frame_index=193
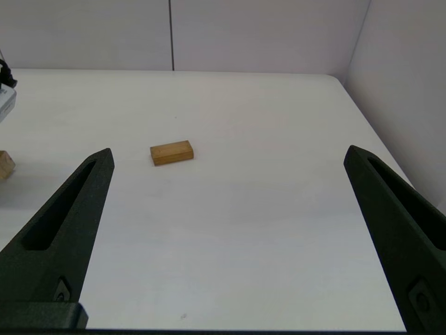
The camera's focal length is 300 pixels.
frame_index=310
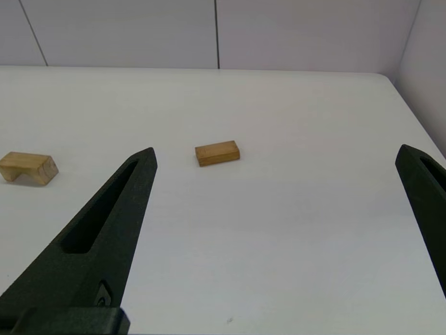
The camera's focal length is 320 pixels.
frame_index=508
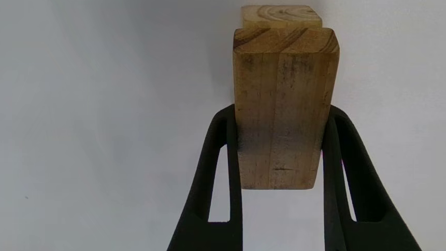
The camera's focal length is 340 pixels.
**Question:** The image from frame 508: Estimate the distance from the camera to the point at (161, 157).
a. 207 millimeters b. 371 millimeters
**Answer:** a

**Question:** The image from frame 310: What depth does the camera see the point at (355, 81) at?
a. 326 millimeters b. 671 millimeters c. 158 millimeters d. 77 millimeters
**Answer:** b

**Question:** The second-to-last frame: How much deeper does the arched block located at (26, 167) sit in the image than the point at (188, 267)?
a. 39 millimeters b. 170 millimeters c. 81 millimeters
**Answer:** c

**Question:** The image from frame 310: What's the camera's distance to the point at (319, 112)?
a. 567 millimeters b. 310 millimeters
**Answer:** a

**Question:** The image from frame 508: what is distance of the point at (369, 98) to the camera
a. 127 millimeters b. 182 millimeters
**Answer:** b

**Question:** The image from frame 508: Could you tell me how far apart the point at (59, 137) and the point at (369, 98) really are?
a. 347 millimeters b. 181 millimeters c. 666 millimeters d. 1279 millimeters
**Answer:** b

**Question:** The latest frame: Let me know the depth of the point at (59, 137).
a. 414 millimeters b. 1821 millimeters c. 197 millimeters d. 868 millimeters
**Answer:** c

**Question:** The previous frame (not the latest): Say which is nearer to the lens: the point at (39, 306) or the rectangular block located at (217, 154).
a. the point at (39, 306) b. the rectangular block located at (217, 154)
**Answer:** a

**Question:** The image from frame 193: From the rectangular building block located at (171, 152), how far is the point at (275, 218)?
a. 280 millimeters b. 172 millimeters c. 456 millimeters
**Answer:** b

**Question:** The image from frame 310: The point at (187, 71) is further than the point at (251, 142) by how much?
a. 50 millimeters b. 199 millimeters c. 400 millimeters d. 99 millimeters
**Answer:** b

